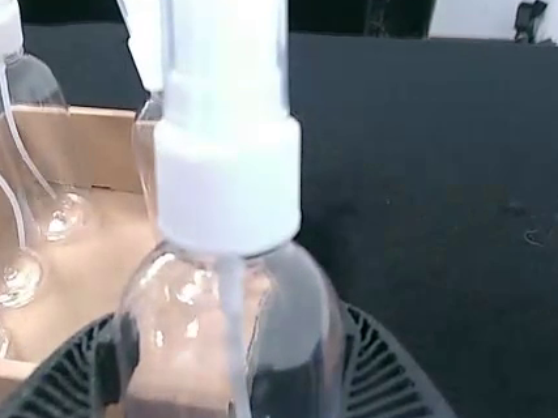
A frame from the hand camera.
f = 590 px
Operator: Estimate the distance from the camera to the worktop at pixel [499, 214]. Use cm.
Robot: 30.7
Operator: Figure out whether point [548, 192] or point [216, 361] is nearer the camera.
Robot: point [216, 361]
Operator: Judge whether point [277, 176] lies more than 4 cm away from the camera.
Robot: yes
Operator: ok so point [456, 361] and point [33, 218], which one is further away from the camera in this shot
Robot: point [33, 218]
Operator: What's the as-the-crow-flies distance from the worktop at pixel [499, 214] to point [277, 176]? Use cm.
Robot: 23.7
Operator: How far back from the lens is point [448, 264]? Use cm.
Robot: 28.6
